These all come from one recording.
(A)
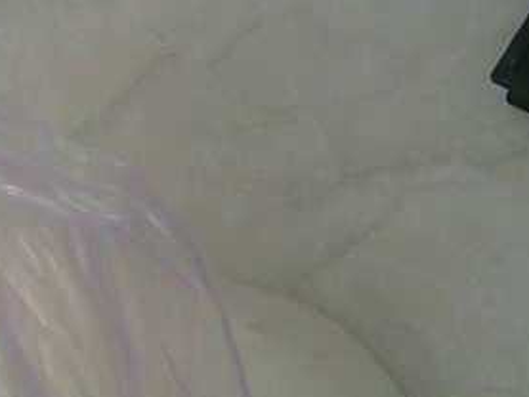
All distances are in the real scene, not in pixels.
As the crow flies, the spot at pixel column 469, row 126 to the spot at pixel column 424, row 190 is 1.5 inches.
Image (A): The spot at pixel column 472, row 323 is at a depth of 14.9 inches.
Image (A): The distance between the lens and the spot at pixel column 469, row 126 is 15.4 inches.
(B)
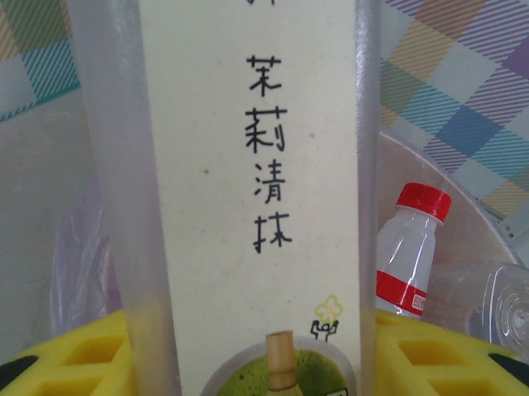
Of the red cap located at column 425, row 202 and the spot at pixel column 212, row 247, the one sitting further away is the red cap located at column 425, row 202.
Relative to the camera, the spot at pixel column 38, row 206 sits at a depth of 18.1 inches.
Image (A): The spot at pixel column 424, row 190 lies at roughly 15.6 inches from the camera.
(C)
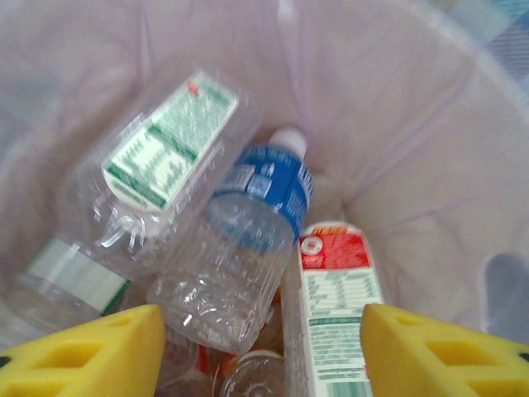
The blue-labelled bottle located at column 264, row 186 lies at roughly 7.6 inches from the camera.
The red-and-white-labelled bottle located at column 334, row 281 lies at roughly 7.2 inches from the camera.
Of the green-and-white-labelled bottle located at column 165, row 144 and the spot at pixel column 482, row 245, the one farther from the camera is the spot at pixel column 482, row 245.
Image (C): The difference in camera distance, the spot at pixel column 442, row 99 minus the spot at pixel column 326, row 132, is -2.8 inches.
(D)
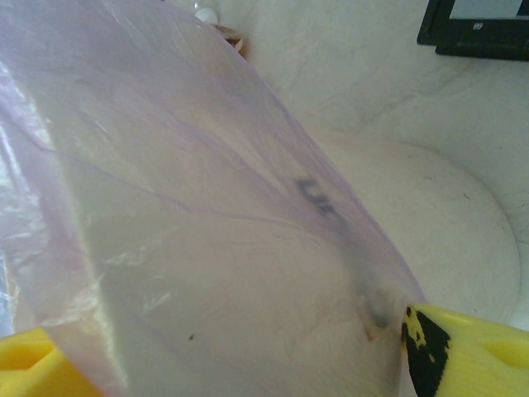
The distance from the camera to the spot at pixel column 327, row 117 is 14.6 inches.
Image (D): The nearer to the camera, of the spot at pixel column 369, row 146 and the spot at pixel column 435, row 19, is the spot at pixel column 435, row 19.
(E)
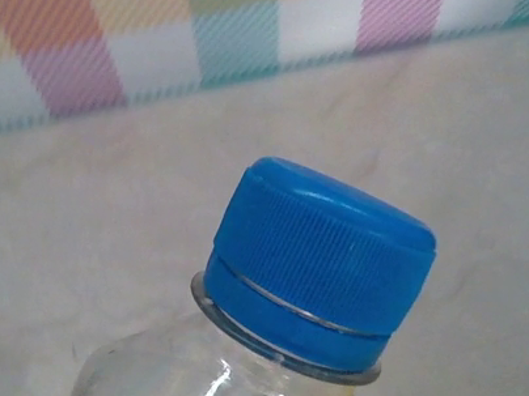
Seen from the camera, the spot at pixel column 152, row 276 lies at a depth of 18.2 inches.
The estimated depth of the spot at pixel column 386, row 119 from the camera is 21.5 inches.
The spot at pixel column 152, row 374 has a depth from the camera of 2.9 inches.
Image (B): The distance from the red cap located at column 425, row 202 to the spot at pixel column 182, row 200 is 7.5 inches.
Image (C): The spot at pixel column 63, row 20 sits 4.7 inches from the camera.
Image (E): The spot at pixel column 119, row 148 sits 21.0 inches from the camera.
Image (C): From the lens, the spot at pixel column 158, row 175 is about 5.7 inches away.
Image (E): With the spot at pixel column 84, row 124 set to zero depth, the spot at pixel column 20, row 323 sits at -4.3 inches.
